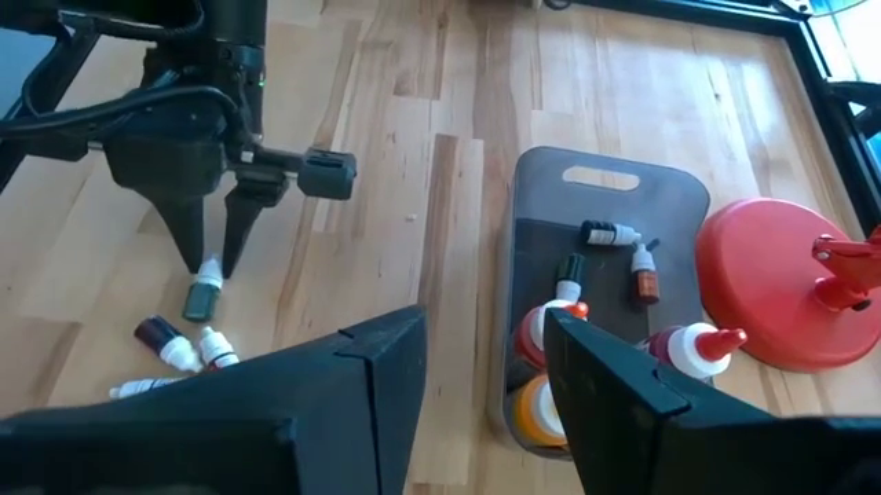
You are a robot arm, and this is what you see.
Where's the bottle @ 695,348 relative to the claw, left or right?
Right.

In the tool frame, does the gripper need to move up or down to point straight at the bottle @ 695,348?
Down.

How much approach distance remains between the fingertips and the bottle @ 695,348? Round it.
4 in.

